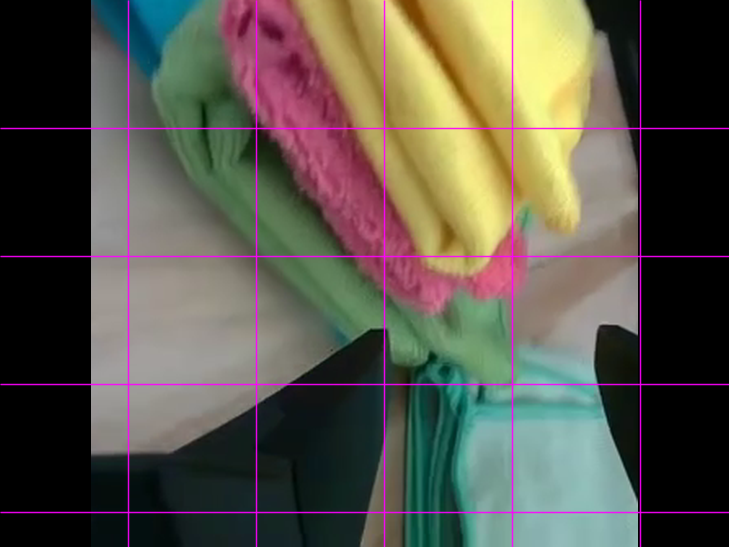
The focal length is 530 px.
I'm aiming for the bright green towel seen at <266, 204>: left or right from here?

left

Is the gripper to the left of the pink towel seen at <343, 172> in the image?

no

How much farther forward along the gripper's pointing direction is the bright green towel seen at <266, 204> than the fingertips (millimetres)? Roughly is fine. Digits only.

47

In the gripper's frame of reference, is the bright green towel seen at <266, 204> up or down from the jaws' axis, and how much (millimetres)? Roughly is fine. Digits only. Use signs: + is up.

19

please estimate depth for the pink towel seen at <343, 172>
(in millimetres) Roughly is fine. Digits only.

130

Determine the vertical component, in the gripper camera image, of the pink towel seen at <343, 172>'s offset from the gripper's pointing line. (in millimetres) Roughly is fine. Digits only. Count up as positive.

31

